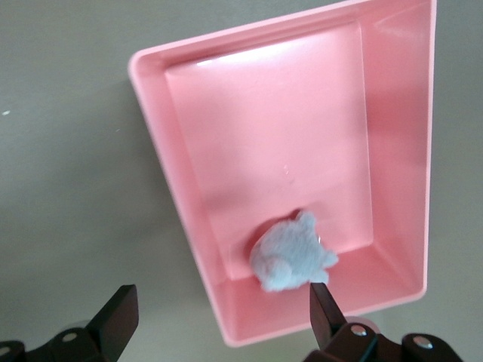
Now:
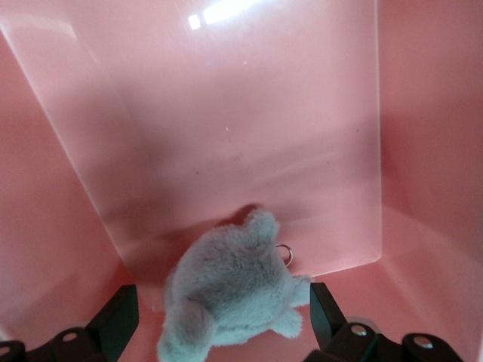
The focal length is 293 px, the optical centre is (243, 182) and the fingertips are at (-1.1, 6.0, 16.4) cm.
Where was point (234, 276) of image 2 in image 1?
[297, 245]
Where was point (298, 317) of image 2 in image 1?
[326, 273]
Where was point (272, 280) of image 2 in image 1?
[315, 249]
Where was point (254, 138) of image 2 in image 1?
[301, 171]
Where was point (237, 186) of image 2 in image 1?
[291, 198]
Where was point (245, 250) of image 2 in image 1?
[300, 232]
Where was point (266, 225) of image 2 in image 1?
[310, 219]
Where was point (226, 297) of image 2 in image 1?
[294, 256]
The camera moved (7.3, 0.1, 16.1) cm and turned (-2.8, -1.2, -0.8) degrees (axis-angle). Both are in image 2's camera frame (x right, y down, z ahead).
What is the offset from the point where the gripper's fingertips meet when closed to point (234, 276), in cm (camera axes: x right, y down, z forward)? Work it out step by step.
Same point in image 1: (297, 245)
Lens distortion: small
Without the rotation = (297, 245) rotated by (2.8, 1.2, 0.8) degrees = (302, 231)
Disparity in x = 302 − 234 = 68 px
Pixels from centre = 302 − 243 = 59 px
Depth = (focal length × move right − pixels from centre × move ahead) ÷ disparity = (293 × 7.3 − 59 × 16.1) ÷ 68 = (2138.9 − 949.9) ÷ 68 = 1189 ÷ 68 = 17.5 cm
Right of the camera = (x − centre x) × depth ÷ focal length = (234 − 243) × 17.5 ÷ 293 = -0.5 cm
Down from the camera = (y − centre y) × depth ÷ focal length = (276 − 182) × 17.5 ÷ 293 = 5.6 cm
Offset = (right, down, depth) − fingertips = (-0.5, 5.6, 17.5) − (-1.1, 6.0, 16.4) = (0.6, -0.4, 1.1) cm
Between the fingers? maybe
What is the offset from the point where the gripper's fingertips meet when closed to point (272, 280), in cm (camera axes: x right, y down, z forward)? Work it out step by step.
Same point in image 1: (315, 249)
Lens distortion: small
Without the rotation = (315, 249) rotated by (2.8, 1.2, 0.8) degrees = (320, 235)
Disparity in x = 320 − 272 = 48 px
Pixels from centre = 320 − 243 = 77 px
Depth = (focal length × move right − pixels from centre × move ahead) ÷ disparity = (293 × 7.3 − 77 × 16.1) ÷ 48 = (2138.9 − 1239.7) ÷ 48 = 899.2 ÷ 48 = 18.7 cm
Right of the camera = (x − centre x) × depth ÷ focal length = (272 − 243) × 18.7 ÷ 293 = 1.9 cm
Down from the camera = (y − centre y) × depth ÷ focal length = (280 − 182) × 18.7 ÷ 293 = 6.3 cm
Offset = (right, down, depth) − fingertips = (1.9, 6.3, 18.7) − (-1.1, 6.0, 16.4) = (3.0, 0.3, 2.3) cm
Between the fingers? no
